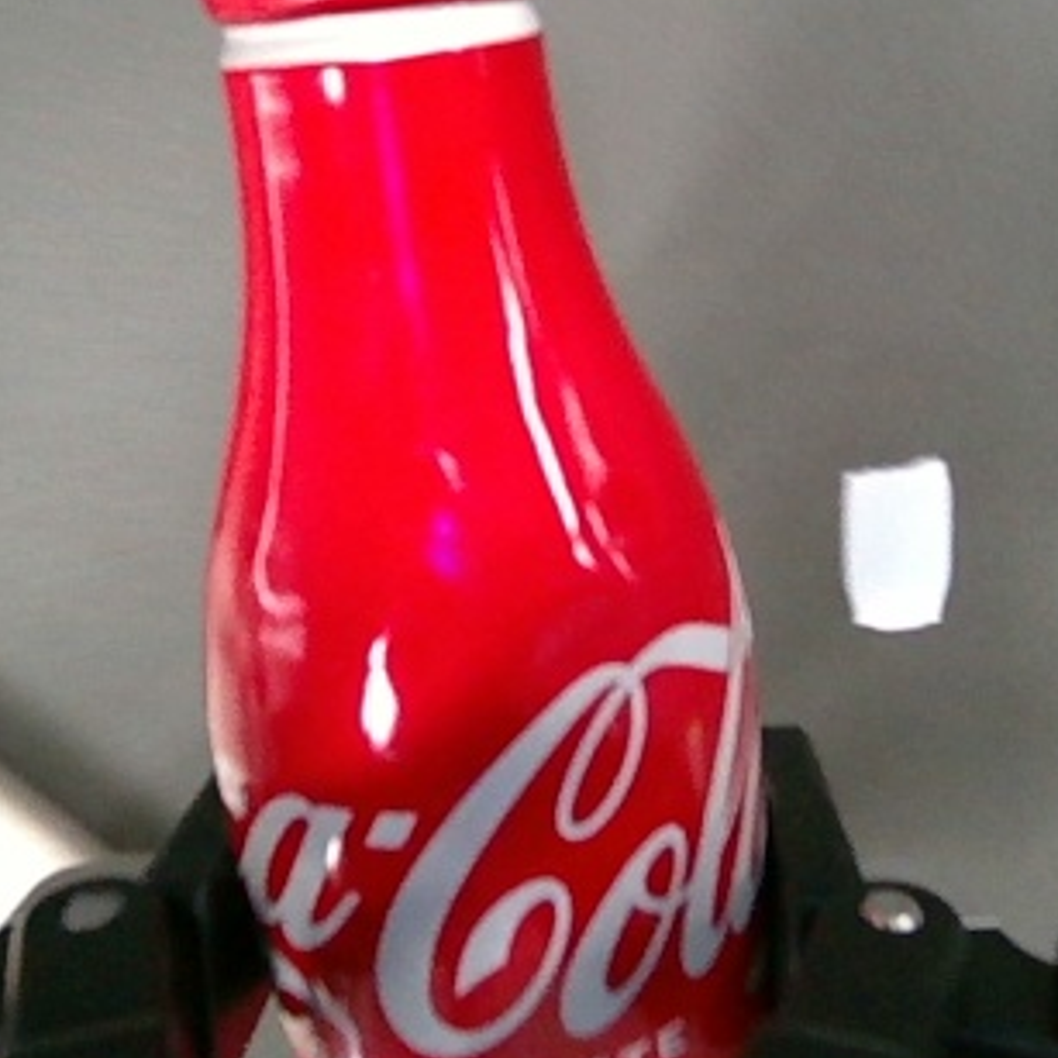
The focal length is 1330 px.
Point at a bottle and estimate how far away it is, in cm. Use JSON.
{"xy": [491, 746], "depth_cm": 10.7}
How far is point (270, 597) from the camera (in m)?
0.110
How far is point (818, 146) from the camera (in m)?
0.203
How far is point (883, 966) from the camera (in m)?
0.097
